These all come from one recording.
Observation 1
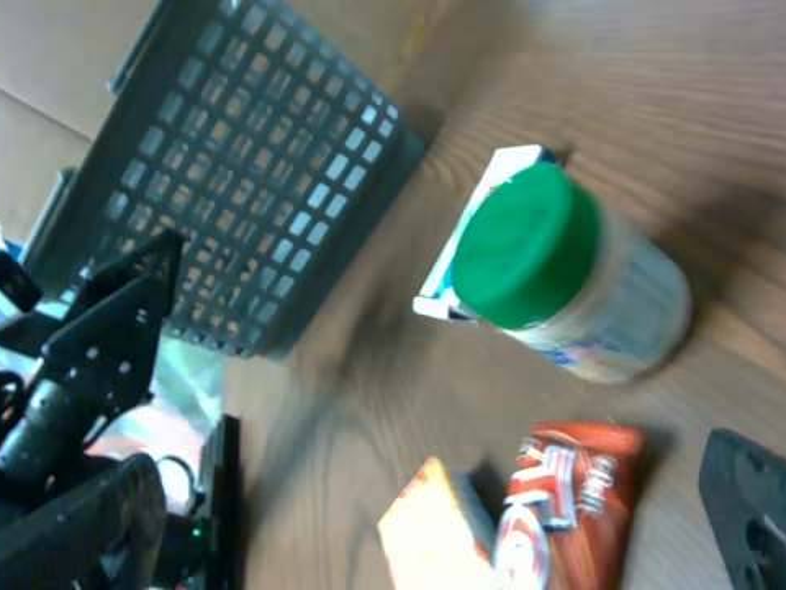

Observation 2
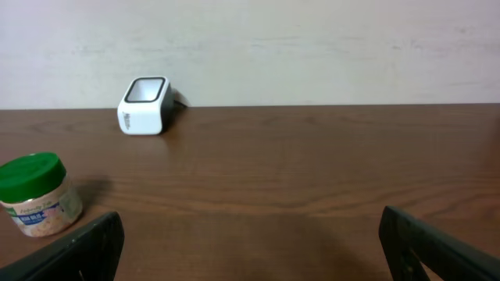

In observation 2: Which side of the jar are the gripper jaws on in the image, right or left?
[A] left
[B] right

B

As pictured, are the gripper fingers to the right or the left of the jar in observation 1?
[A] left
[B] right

A

